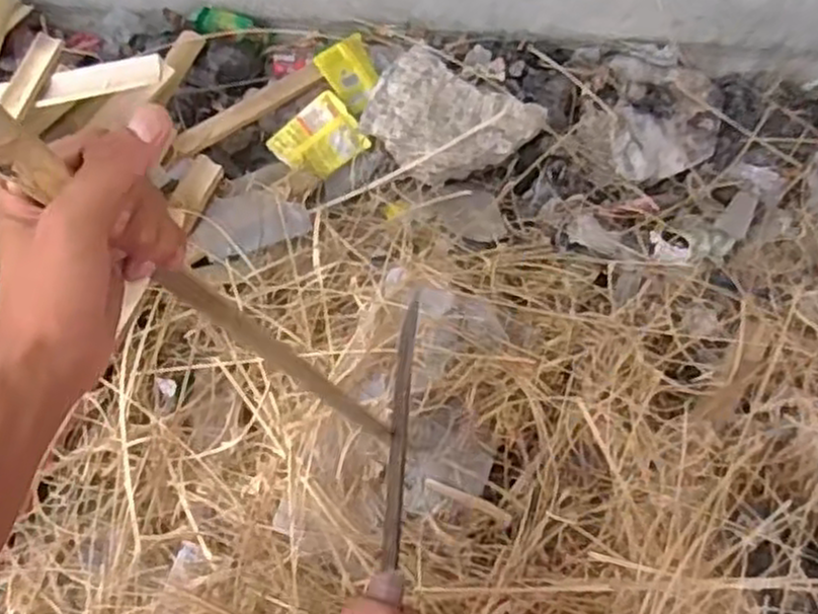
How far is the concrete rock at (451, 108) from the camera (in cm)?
109.1
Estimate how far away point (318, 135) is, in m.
1.121
